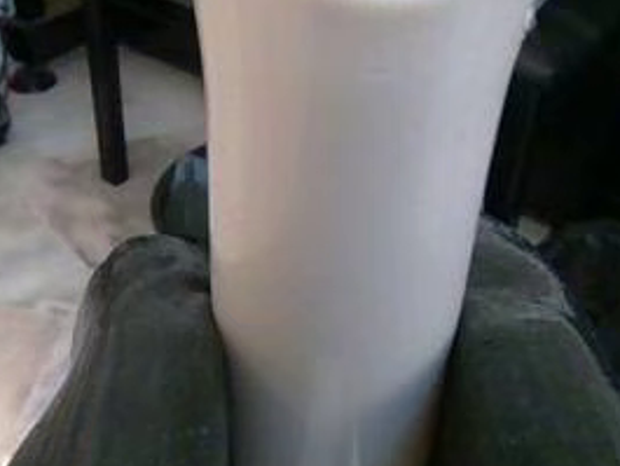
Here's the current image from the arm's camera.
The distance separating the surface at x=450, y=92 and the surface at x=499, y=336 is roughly 2 centimeters.
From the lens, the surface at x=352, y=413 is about 8 centimeters away.
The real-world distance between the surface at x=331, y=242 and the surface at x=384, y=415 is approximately 2 centimeters.
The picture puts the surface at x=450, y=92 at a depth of 6 centimeters.
